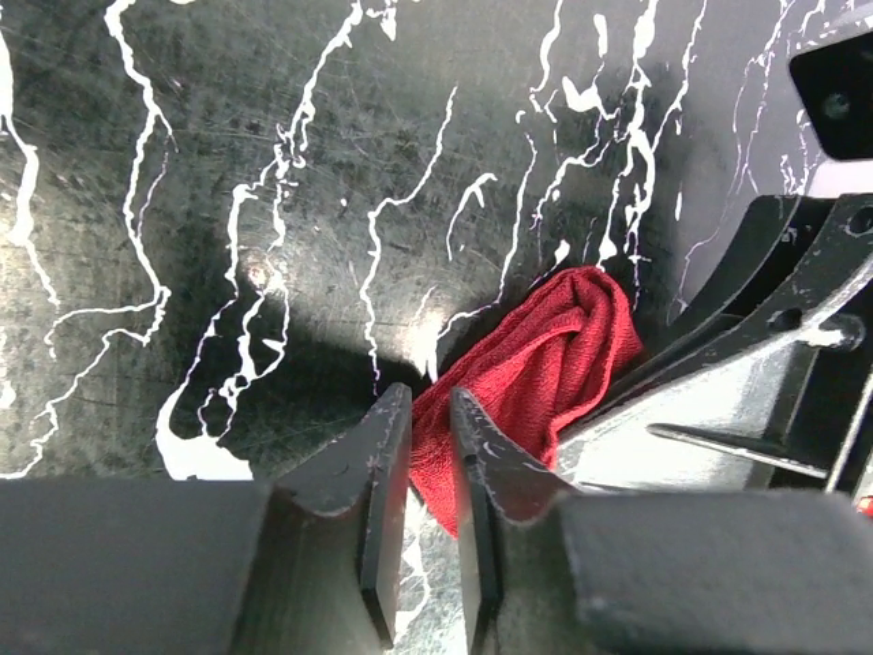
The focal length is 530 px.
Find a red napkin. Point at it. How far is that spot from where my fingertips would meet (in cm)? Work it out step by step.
Where the fingertips would meet: at (431, 401), depth ≈ 14.9 cm
Red napkin: at (540, 371), depth ≈ 15.7 cm
Forward = object depth − fingertip depth = 15.7 − 14.9 = 0.8 cm
Right of the fingertips ≈ 3.2 cm
Down from the fingertips ≈ -0.8 cm
Distance = √(forward² + right² + down²) = √(0.8² + 3.2² + (-0.8)²) = 3.4 cm
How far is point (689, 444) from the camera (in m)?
0.15
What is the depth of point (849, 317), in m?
0.14
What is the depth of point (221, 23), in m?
0.11
